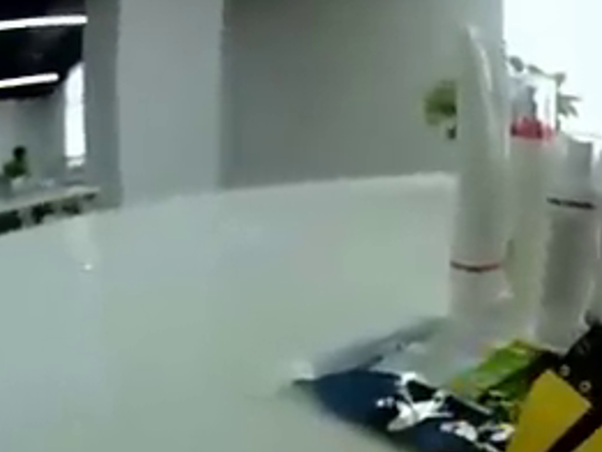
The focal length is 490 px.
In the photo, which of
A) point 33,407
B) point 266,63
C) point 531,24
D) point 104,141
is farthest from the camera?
point 266,63

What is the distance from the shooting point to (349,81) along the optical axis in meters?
3.152

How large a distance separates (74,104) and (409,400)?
5671mm

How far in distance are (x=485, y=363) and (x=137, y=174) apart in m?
2.848

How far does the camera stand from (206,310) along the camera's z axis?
0.328m

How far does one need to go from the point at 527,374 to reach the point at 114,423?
19.0 centimetres

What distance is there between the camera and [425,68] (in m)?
2.725

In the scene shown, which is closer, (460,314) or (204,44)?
(460,314)

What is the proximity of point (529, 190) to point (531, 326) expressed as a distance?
9.7 centimetres

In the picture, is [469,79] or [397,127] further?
[397,127]

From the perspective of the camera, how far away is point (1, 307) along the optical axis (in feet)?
1.205

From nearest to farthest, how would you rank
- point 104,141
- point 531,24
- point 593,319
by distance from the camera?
1. point 593,319
2. point 531,24
3. point 104,141

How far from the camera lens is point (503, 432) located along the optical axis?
0.531 feet

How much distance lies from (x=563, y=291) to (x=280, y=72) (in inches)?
142.08

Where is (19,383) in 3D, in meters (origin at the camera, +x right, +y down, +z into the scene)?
(-0.156, 0.075, 0.226)

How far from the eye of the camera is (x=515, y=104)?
12.38 inches

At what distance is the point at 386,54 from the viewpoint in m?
2.915

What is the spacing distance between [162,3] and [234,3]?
1330 millimetres

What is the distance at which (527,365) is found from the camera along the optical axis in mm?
215

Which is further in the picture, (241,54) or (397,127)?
(241,54)

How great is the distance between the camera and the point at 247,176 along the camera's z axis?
404.9 centimetres

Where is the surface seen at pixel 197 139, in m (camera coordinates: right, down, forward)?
(-0.661, -0.570, 3.069)

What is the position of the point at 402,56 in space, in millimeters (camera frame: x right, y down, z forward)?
(575, -1056, 2828)
